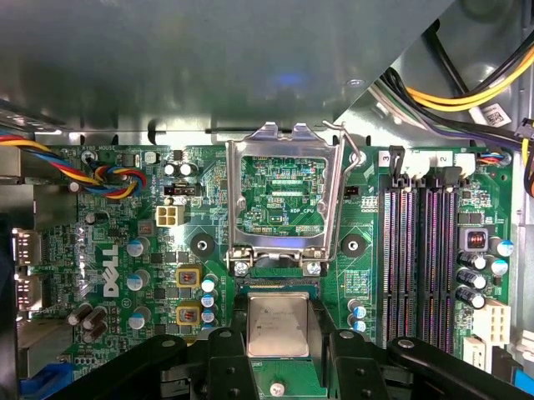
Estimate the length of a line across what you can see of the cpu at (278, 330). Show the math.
Real size: about 3.1 cm
Opposite edges: (278, 292), (278, 357)
Apparent size = 357 - 292 = 65 px
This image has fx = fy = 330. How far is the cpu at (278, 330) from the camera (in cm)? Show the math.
Depth = focal length * real size / apparent size = 330 * 3.1 / 65 = 15.7 cm
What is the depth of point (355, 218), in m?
0.165
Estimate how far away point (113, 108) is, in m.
0.125
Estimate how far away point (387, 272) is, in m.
0.164
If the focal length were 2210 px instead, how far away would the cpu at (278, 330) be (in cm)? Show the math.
Depth = focal length * real size / apparent size = 2210 * 3.1 / 65 = 105.4 cm
